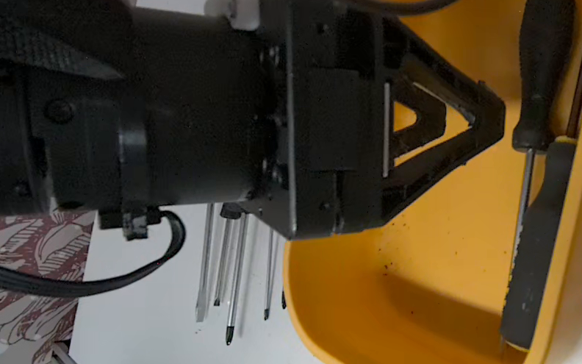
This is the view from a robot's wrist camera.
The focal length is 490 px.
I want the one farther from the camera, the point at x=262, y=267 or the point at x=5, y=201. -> The point at x=262, y=267
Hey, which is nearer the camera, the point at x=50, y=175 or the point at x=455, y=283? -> The point at x=50, y=175
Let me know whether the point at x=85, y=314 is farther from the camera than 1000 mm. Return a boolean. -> False
